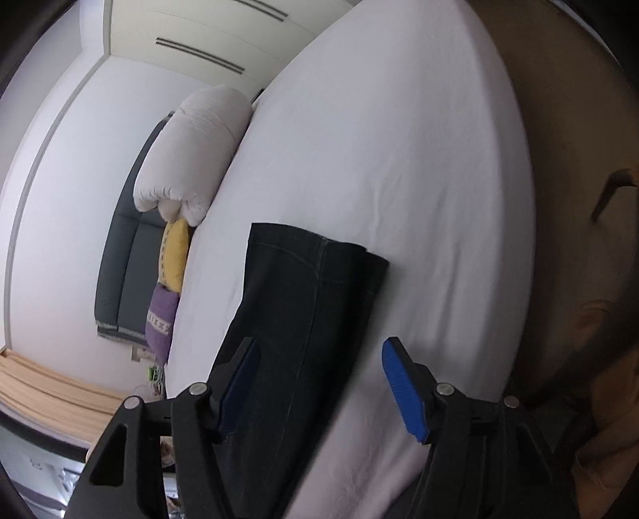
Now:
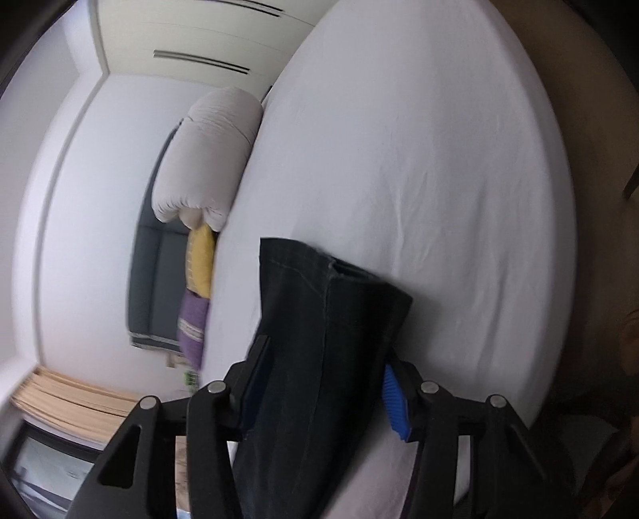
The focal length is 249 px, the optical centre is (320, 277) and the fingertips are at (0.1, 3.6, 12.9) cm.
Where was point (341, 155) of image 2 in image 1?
[325, 156]
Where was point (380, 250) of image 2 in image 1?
[359, 230]
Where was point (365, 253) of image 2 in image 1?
[347, 232]
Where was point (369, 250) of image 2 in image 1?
[350, 230]
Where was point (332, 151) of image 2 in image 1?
[318, 153]
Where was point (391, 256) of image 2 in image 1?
[369, 234]
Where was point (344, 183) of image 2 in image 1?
[326, 178]
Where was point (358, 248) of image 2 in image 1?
[340, 229]
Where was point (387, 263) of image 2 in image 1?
[365, 239]
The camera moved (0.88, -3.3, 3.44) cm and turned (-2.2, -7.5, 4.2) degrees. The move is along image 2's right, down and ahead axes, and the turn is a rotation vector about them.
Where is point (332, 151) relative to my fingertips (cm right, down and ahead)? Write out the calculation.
Match in image 1: (318, 153)
Lens distortion: too large to triangulate
Estimated depth ≈ 24.0 cm
Right of the camera ≈ 1.3 cm
Down from the camera ≈ -13.5 cm
From the fingertips = (right, down, depth) - fingertips = (1.3, -13.5, 24.0) - (0.1, 3.6, 12.9) = (1.2, -17.1, 11.1) cm
If I closed now, would that point be between the fingertips? no
